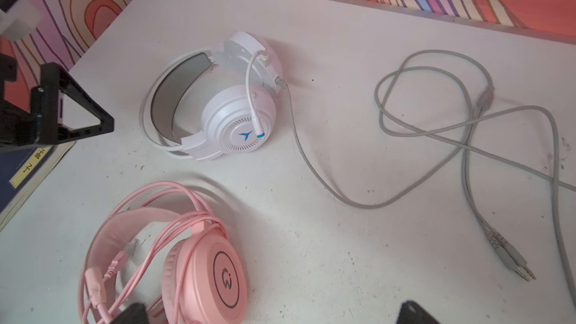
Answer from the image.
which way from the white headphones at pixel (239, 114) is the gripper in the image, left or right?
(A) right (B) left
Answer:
A
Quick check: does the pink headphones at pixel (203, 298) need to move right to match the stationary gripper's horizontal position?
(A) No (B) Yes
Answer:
B
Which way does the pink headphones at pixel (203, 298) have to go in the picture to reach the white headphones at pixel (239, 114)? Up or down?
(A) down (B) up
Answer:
B
